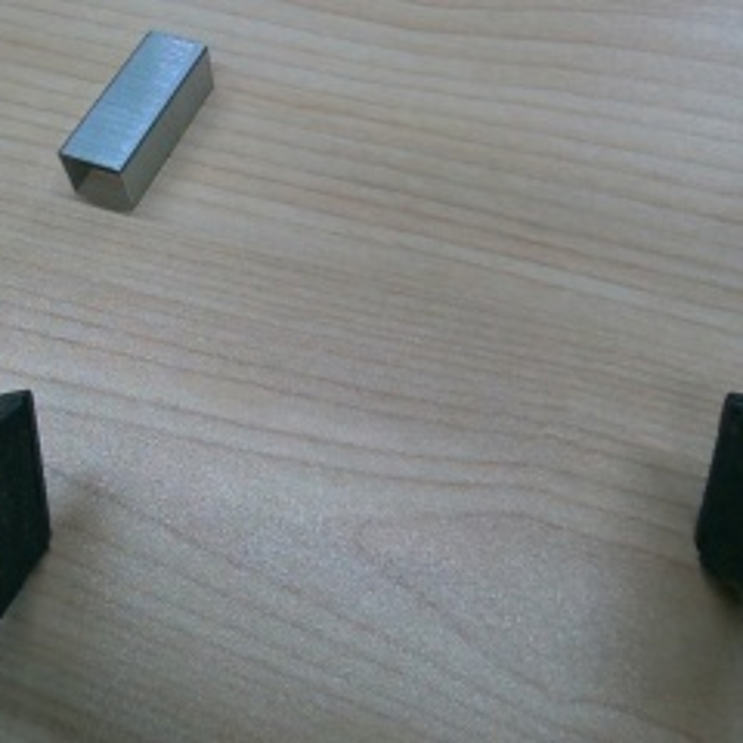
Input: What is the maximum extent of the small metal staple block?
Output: 0.037 metres or so.
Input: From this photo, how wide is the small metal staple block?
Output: My estimate is 0.015 metres.
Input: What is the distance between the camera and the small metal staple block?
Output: Roughly 0.119 metres from the viewpoint.
